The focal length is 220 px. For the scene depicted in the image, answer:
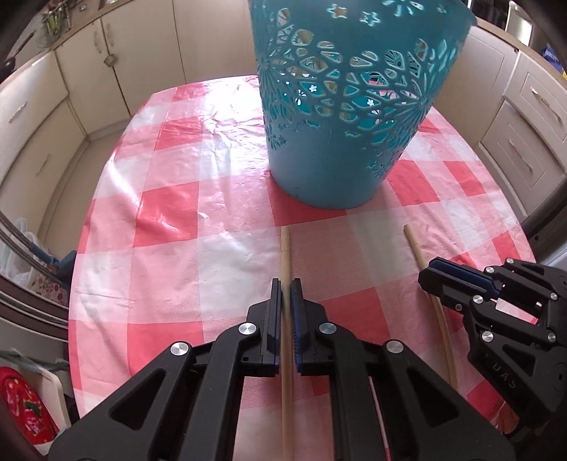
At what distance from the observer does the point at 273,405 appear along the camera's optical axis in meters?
0.092

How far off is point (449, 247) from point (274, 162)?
0.538 ft

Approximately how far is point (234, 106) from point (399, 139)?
207mm

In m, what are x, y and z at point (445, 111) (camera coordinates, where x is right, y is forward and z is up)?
(0.718, 0.646, 0.520)

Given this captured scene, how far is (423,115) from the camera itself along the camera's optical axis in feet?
0.295

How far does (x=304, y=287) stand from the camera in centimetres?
13.1

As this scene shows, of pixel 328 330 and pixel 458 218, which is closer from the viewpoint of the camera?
pixel 328 330

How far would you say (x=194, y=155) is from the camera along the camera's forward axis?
0.187 metres

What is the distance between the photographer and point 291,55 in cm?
7.2

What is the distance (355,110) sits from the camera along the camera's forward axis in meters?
0.084

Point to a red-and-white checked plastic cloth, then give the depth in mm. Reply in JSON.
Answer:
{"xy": [170, 213], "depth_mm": 154}

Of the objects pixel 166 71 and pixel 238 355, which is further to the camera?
pixel 166 71

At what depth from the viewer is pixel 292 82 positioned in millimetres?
85

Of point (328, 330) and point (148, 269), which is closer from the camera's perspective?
point (328, 330)

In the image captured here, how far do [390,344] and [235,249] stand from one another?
0.357ft

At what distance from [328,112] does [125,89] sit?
1254 mm

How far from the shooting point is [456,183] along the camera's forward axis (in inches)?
7.43

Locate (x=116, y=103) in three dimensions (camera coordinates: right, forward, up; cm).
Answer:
(-89.9, 77.5, 69.2)
